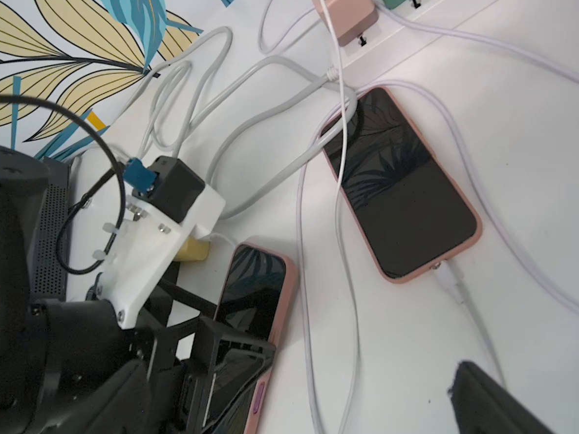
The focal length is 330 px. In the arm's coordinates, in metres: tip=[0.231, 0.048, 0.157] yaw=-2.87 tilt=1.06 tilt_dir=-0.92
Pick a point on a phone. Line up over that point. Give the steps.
Phone: pixel (418, 220)
Spot straight below the gripper: (431, 378)
Error right in the picture ~ 0.010 m (as if seen from straight overhead; perspective puts the point's pixel left of the landing spot)
Error up in the picture ~ 0.092 m
Picture right, in the arm's axes = (cos(yaw), sin(yaw)) = (cos(-2.87), sin(-2.87)) = (-0.963, -0.268)
Picture up, in the arm's axes = (-sin(yaw), cos(yaw)) = (0.268, -0.963)
Move = error right * picture right + error up * picture up = 0.010 * (-0.963, -0.268) + 0.092 * (0.268, -0.963) = (0.015, -0.091) m
Target = tip + move = (0.231, 0.048) + (0.015, -0.091) = (0.246, -0.043) m
Length of the move = sqrt(0.015**2 + (-0.091)**2) = 0.092 m
Lined up before the move (within 0.02 m)? 0.092 >= 0.02, so no
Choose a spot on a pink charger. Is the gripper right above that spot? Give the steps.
Pink charger: pixel (350, 3)
Spot straight below the gripper: (431, 378)
Error right in the picture ~ -0.003 m
Error up in the picture ~ 0.250 m
Picture right, in the arm's axes = (cos(yaw), sin(yaw)) = (cos(-2.87), sin(-2.87)) = (-0.963, -0.268)
Picture up, in the arm's axes = (-sin(yaw), cos(yaw)) = (0.268, -0.963)
Move = error right * picture right + error up * picture up = -0.003 * (-0.963, -0.268) + 0.250 * (0.268, -0.963) = (0.070, -0.240) m
Target = tip + move = (0.231, 0.048) + (0.070, -0.240) = (0.301, -0.192) m
Length of the move = sqrt(0.070**2 + (-0.240)**2) = 0.250 m
Lined up (within 0.02 m)? 0.250 >= 0.02, so no
